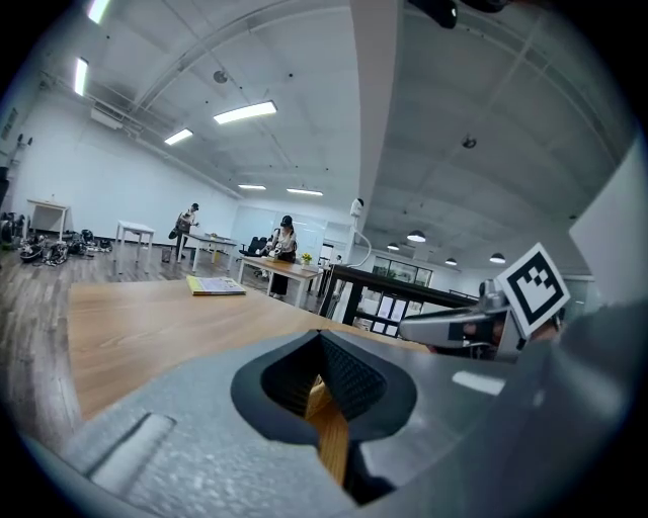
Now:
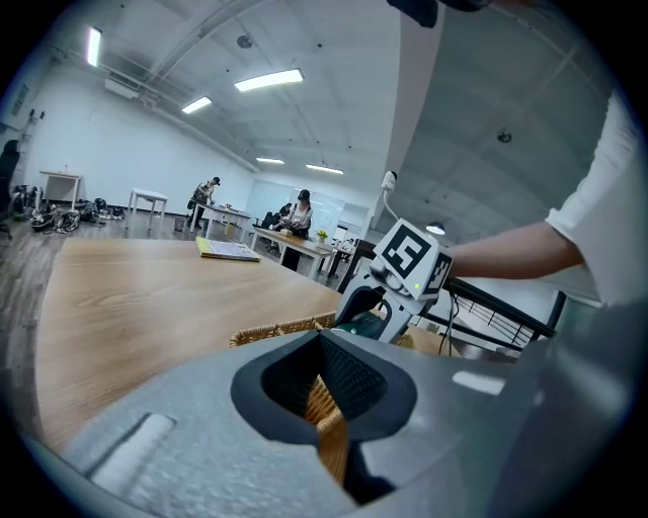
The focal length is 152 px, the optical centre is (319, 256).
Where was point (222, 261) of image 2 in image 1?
[212, 297]
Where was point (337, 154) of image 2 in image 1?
[316, 176]
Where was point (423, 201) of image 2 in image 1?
[401, 213]
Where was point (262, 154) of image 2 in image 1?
[244, 181]
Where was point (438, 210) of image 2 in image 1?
[417, 219]
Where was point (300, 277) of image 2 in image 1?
[285, 305]
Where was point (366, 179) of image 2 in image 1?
[344, 199]
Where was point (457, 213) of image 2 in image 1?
[435, 219]
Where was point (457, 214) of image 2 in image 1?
[435, 220]
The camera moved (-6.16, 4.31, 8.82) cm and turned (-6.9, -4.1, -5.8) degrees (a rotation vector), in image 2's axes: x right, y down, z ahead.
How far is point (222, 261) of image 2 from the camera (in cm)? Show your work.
Match in image 1: (212, 297)
Lens distortion: too large to triangulate
Depth ≈ 52.6 cm
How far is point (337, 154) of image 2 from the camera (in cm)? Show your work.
Match in image 1: (316, 176)
Lens distortion: too large to triangulate
Depth ≈ 439.1 cm
